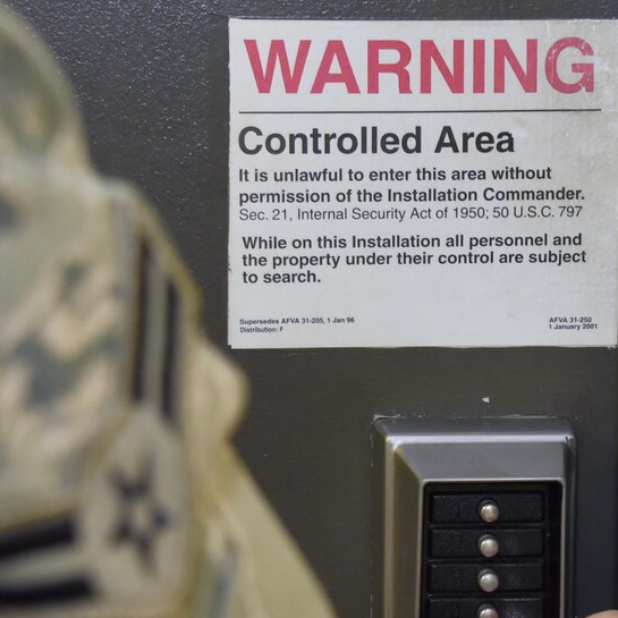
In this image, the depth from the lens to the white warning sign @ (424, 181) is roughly eighty centimetres.
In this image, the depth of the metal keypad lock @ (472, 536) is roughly eighty-one centimetres.
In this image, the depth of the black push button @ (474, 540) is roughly eighty-one centimetres.
